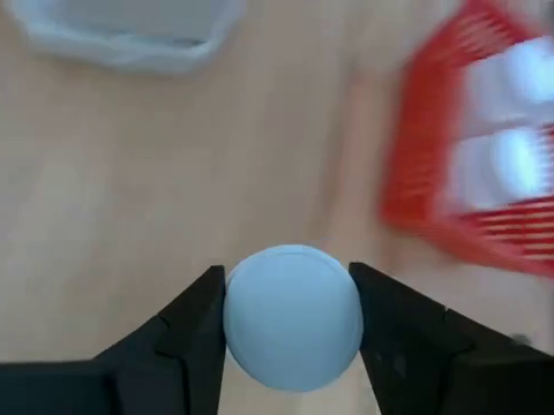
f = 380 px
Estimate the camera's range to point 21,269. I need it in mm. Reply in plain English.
Point 21,269 has a depth from the camera of 144 mm.
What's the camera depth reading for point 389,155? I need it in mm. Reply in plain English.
From the viewpoint of this photo, point 389,155 is 250 mm away.
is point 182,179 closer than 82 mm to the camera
no
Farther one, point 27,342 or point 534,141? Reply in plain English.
Between point 534,141 and point 27,342, the one that lies farther from the camera is point 534,141.
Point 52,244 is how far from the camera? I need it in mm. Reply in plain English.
The camera depth at point 52,244 is 151 mm.
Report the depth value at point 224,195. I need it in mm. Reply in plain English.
The distance between the camera and point 224,195 comes out to 192 mm.
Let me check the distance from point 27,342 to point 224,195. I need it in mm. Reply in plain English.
The actual distance between point 27,342 and point 224,195 is close to 107 mm.
